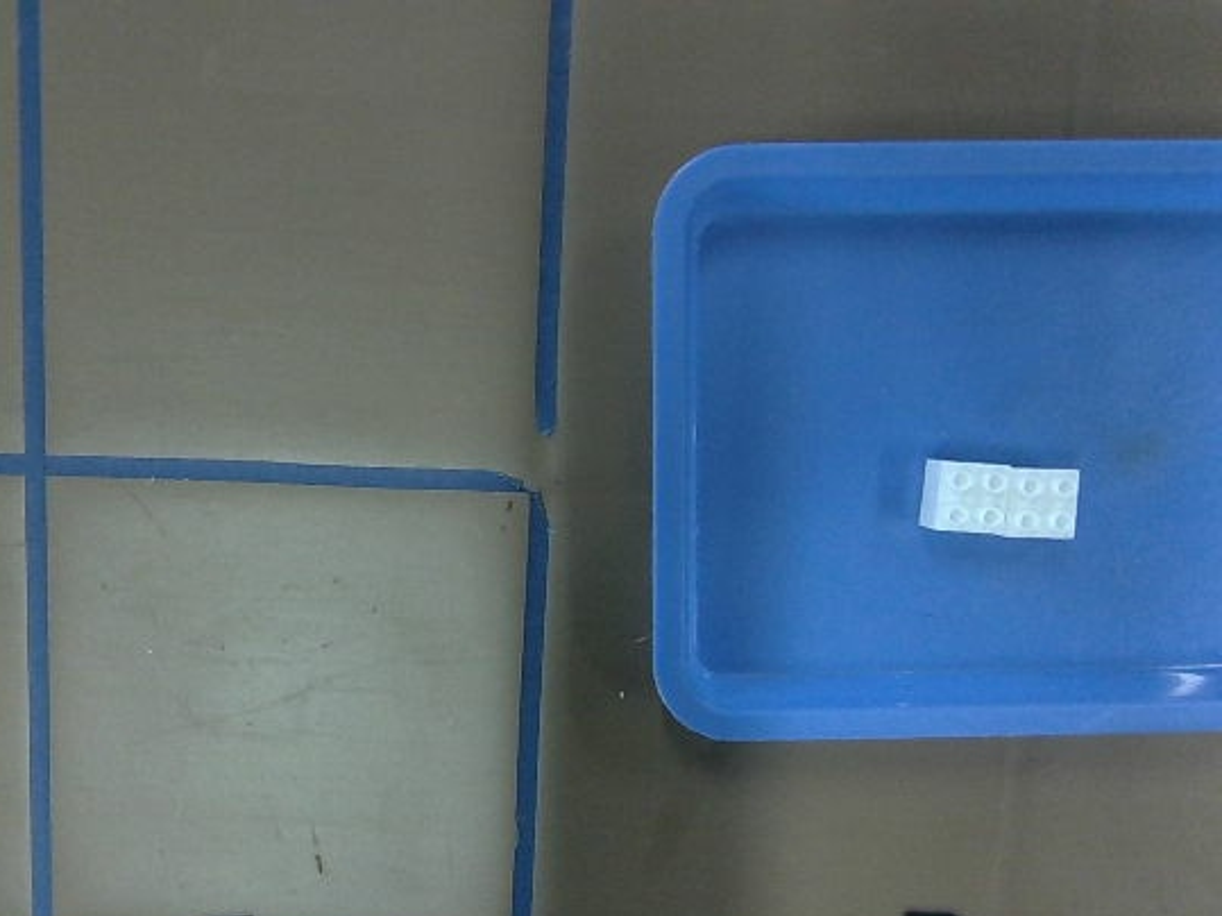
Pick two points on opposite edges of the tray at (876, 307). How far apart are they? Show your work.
True size: about 26.5 cm
Opposite edges: (937, 143), (937, 735)
Size in the image = 735 - 143 = 592 px
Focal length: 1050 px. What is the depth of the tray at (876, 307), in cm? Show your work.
Depth = focal length * true size / size in the image = 1050 * 26.5 / 592 = 47.0 cm
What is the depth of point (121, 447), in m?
0.500
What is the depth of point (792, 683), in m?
0.512
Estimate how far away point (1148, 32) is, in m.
0.477
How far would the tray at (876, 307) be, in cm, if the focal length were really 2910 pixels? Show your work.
Depth = focal length * true size / size in the image = 2910 * 26.5 / 592 = 130.3 cm
